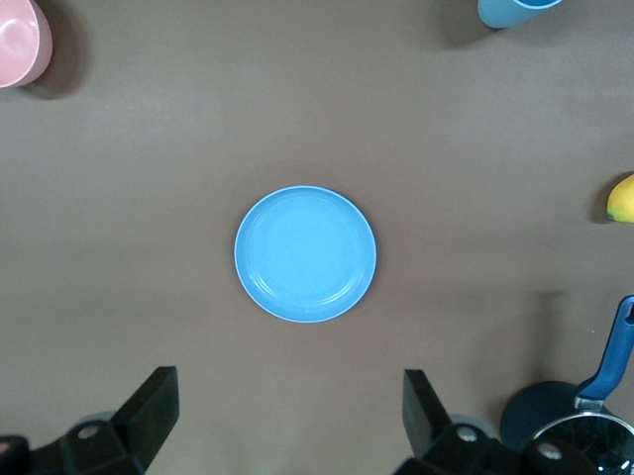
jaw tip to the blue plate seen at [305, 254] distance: 39.4 centimeters
